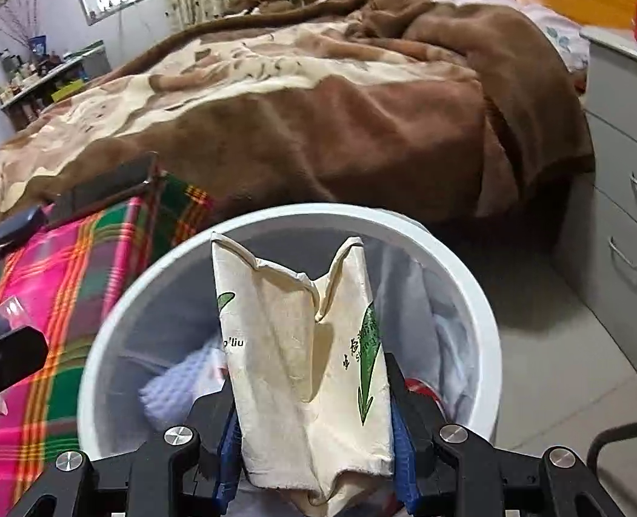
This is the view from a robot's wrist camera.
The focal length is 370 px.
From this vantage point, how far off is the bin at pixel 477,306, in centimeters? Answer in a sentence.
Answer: The range from the camera to the bin at pixel 477,306 is 17.9 cm.
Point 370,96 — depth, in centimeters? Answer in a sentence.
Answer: Point 370,96 lies at roughly 57.5 cm from the camera.
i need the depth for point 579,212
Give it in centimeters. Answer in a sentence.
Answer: The distance between the lens and point 579,212 is 63.9 cm.
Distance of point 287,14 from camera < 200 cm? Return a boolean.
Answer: True
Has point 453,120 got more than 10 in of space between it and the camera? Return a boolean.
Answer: True
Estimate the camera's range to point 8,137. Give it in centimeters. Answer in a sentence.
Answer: Along the camera's viewing axis, point 8,137 is 171.6 cm out.
